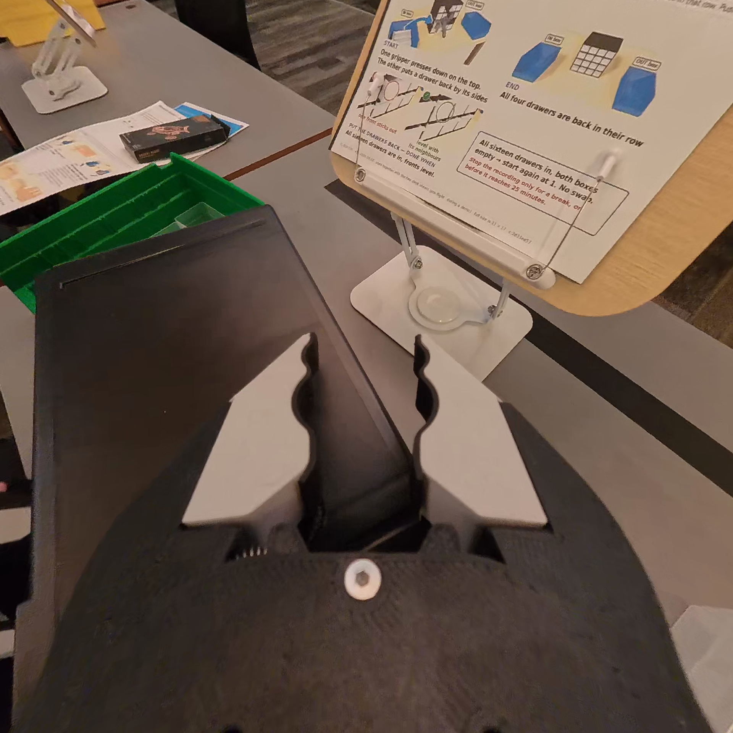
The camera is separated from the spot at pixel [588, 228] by 0.231 metres.
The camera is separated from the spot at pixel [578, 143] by 0.228 metres.
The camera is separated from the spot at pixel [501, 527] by 0.061 metres.
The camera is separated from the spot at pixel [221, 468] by 0.072 metres.
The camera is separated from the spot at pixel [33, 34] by 0.937 metres.
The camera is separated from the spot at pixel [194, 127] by 0.636 metres.
